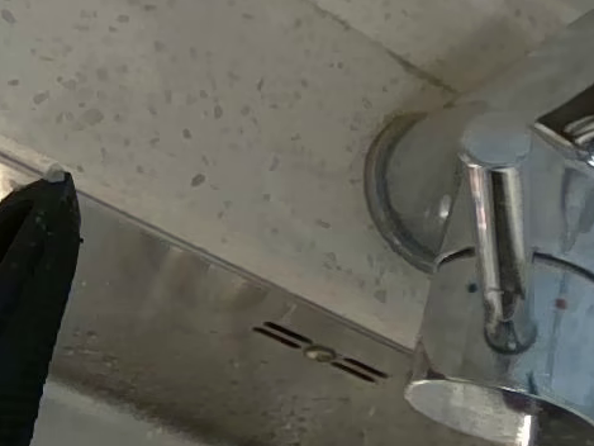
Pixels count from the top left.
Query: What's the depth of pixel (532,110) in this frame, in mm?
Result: Roughly 193 millimetres.
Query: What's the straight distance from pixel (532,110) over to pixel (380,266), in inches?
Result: roughly 3.1 inches
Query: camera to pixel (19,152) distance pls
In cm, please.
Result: I'd say 22.1 centimetres.
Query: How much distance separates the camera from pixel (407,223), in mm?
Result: It's 253 millimetres away.
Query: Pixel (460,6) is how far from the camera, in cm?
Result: I'd estimate 25.6 centimetres.
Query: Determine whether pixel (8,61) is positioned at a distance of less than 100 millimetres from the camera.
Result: no
